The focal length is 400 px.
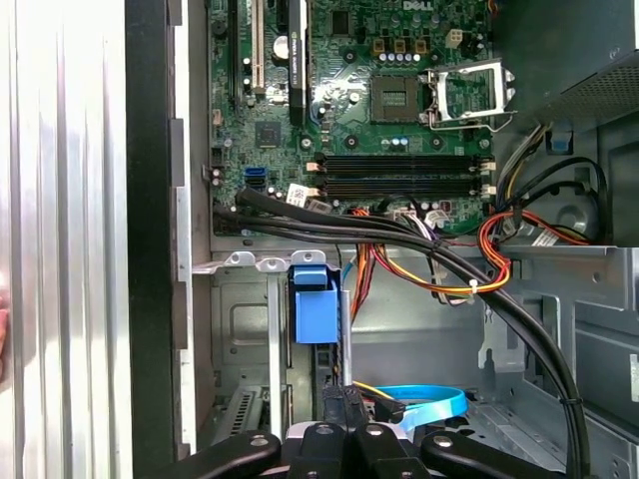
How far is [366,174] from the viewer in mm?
335

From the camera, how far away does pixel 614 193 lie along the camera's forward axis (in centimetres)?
34.3

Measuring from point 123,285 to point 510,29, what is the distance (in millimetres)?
395

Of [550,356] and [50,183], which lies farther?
[50,183]

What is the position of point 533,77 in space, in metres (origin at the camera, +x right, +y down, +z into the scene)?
(0.162, -0.126, 0.296)

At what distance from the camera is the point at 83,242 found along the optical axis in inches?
13.54

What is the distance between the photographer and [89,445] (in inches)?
13.62

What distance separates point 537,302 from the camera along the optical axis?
1.168ft

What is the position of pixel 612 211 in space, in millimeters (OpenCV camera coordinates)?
(258, -29, 343)

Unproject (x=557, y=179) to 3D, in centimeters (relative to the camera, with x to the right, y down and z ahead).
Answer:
(21.8, -6.0, 35.9)

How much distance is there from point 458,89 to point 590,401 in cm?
25.8

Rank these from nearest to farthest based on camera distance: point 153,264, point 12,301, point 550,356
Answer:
point 153,264 < point 550,356 < point 12,301

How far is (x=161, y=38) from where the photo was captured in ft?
0.58

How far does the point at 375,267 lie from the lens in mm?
358

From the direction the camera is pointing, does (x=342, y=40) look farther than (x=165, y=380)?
Yes

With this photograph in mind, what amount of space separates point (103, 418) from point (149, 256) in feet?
0.83

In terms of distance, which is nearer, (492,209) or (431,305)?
(492,209)

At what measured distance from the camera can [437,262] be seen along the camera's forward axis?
0.29 m

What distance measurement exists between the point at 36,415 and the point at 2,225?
0.17 m

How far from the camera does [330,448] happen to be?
0.331 feet

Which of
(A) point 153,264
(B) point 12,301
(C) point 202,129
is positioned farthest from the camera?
(B) point 12,301

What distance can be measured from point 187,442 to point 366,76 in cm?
30.3

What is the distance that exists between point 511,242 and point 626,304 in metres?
0.12
